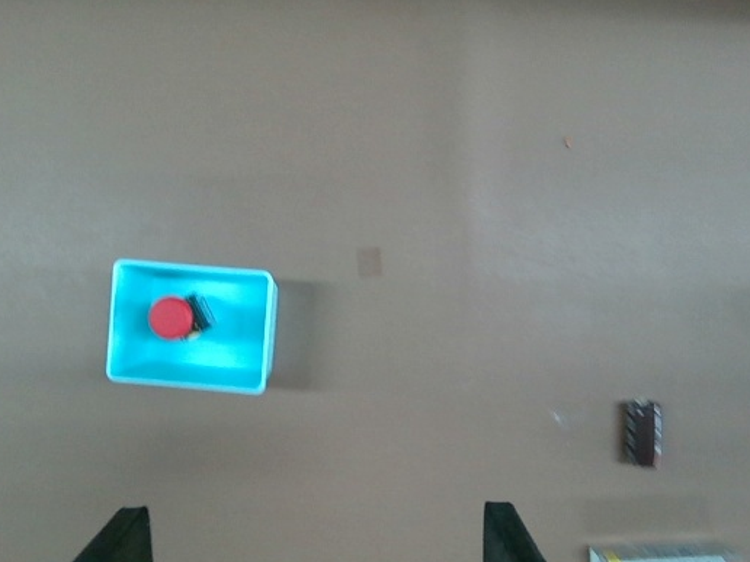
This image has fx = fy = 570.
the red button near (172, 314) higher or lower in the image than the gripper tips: Higher
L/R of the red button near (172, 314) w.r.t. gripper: Left
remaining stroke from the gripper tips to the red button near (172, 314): 331 mm
